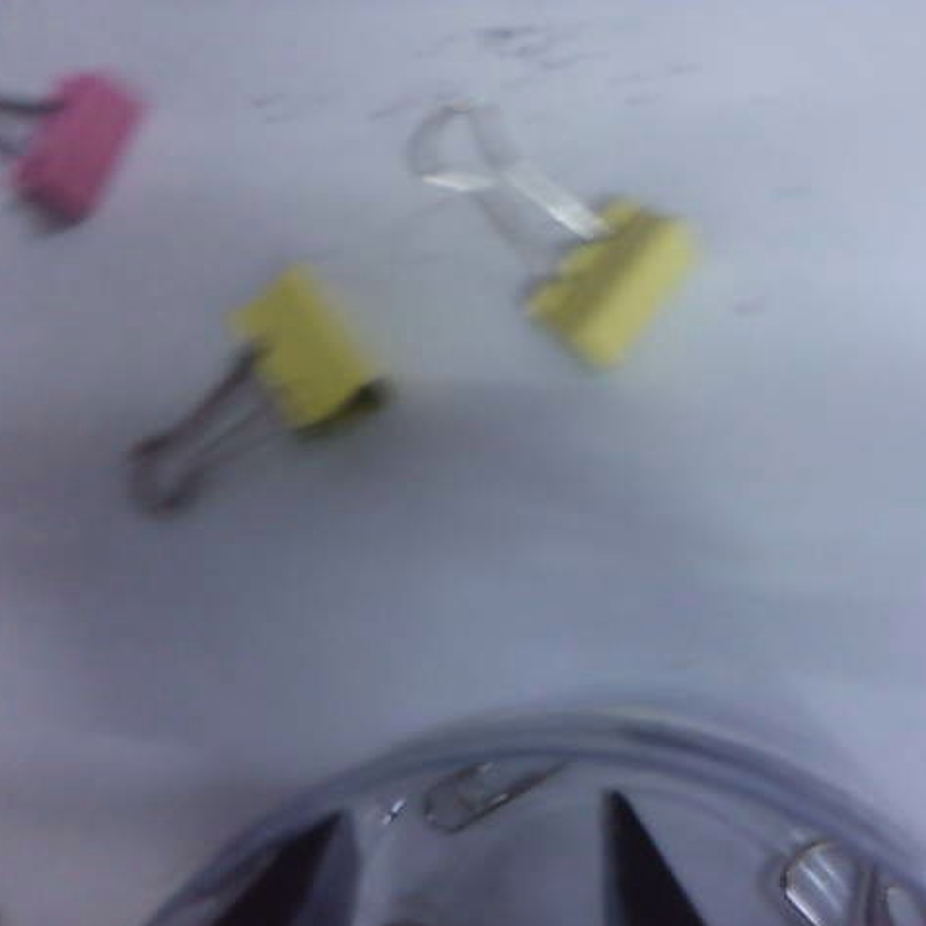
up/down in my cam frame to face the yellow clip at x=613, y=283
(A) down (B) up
B
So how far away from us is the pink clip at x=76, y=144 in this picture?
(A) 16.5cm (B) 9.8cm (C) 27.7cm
A
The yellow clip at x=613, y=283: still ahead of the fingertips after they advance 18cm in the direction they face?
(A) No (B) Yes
A
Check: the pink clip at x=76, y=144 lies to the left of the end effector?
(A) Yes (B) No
A
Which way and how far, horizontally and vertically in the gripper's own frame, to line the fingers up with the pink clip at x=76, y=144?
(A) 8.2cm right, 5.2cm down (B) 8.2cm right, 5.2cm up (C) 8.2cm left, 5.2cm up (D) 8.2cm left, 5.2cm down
C
